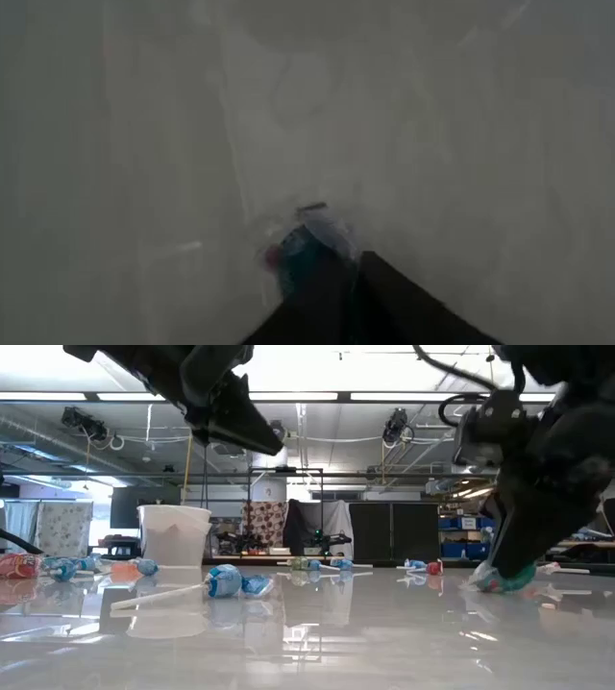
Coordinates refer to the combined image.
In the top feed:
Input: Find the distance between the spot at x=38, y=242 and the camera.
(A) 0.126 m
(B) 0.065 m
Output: (A) 0.126 m
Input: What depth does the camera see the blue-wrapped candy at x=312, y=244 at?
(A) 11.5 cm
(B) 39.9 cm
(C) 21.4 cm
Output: (A) 11.5 cm
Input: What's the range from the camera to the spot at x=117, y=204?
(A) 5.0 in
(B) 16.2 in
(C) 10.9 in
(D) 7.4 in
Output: (A) 5.0 in
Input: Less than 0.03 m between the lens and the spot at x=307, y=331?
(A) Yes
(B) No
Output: (B) No
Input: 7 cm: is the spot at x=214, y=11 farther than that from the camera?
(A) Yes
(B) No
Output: (A) Yes
